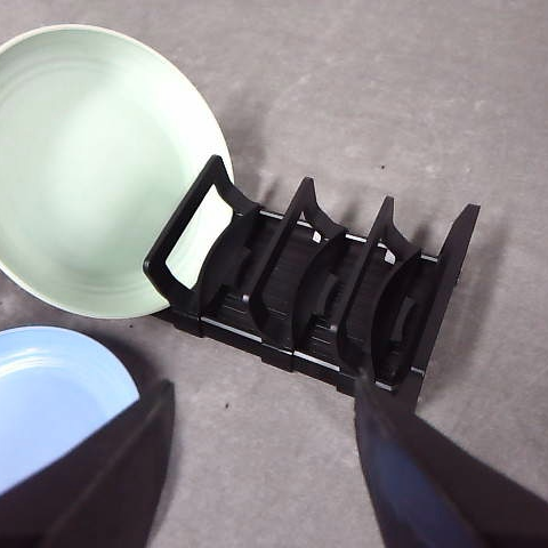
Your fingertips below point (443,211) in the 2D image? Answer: Yes.
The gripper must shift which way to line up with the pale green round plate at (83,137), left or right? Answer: Left.
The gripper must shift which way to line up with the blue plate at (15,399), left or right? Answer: Left.
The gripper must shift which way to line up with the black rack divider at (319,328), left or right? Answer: Right.
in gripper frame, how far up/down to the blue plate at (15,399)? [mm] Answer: Down by 150 mm.
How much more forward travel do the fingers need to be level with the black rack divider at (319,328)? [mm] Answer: Around 216 mm.
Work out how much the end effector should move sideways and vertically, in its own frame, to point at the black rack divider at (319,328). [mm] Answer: Right by 40 mm / down by 94 mm.
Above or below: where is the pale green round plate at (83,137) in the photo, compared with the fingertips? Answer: Above.
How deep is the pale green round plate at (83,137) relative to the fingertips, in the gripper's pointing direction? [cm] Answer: Around 27.3 cm.
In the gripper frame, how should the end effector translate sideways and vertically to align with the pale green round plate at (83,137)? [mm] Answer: Left by 126 mm / up by 29 mm.
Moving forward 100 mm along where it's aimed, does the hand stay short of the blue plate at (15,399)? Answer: Yes.
